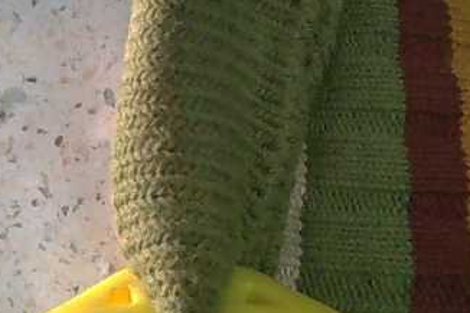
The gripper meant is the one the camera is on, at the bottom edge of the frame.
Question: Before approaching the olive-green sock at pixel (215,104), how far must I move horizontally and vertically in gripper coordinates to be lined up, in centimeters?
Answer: right by 0.3 cm, then up by 3.4 cm

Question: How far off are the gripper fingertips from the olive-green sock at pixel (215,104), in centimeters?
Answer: 3.4 cm

